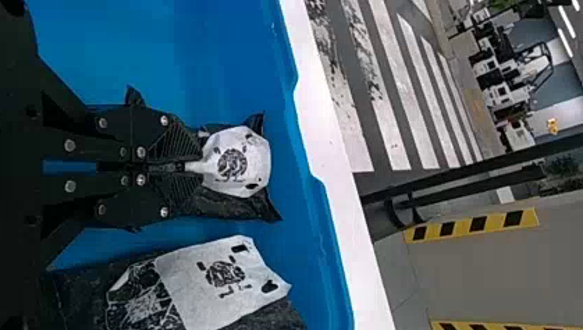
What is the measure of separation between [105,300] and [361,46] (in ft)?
9.576

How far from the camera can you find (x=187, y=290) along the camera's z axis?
15.5cm

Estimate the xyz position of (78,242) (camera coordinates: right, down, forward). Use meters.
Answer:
(-0.117, 0.043, 0.167)

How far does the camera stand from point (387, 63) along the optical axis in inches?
123.75

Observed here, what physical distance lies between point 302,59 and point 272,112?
20.0 centimetres

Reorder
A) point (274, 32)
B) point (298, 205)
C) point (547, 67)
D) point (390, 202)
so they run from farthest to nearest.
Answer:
1. point (547, 67)
2. point (390, 202)
3. point (274, 32)
4. point (298, 205)

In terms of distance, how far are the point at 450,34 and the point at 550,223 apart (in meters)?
5.744

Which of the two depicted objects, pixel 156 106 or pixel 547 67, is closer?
pixel 156 106

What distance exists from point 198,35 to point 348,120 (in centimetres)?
189.3

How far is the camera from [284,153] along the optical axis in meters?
0.236

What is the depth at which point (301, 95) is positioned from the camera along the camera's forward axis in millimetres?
383

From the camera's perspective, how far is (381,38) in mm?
3285

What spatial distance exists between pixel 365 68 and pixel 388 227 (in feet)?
4.600

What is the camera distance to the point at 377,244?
73.78 inches

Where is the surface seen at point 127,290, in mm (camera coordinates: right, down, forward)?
(-81, 62, 149)

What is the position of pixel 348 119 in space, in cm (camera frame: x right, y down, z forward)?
(39.8, -32.1, 210.3)

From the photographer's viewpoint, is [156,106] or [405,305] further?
[405,305]

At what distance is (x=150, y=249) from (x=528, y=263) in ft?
7.095

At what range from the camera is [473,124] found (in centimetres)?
564.8

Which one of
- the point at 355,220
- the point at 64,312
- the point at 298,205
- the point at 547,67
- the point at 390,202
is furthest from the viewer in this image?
the point at 547,67

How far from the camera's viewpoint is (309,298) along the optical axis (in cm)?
21.3

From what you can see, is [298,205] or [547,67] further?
[547,67]

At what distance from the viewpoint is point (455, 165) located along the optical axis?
3.900 metres
